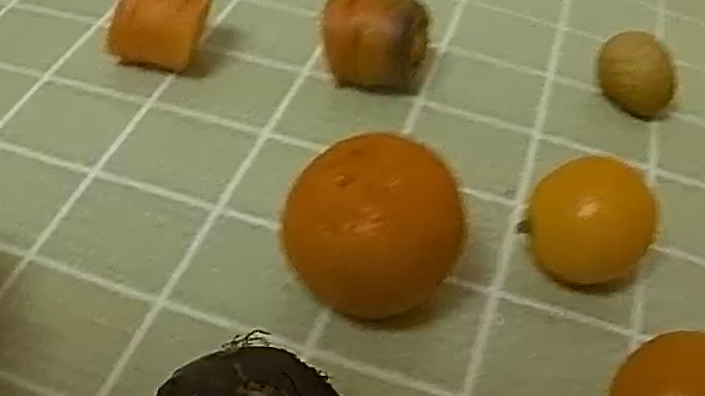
- Between the orange carrot stub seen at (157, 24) and the orange-brown fruit seen at (370, 219), which is tinier in actual size?
= orange carrot stub
- Which direction, right or left, would a robot push the orange-brown fruit seen at (370, 219) to get it to the orange carrot stub?
= left
- In the wrist camera image, which vertical direction is the orange-brown fruit seen at (370, 219) from the orange carrot stub? Reply with down or up.
= down
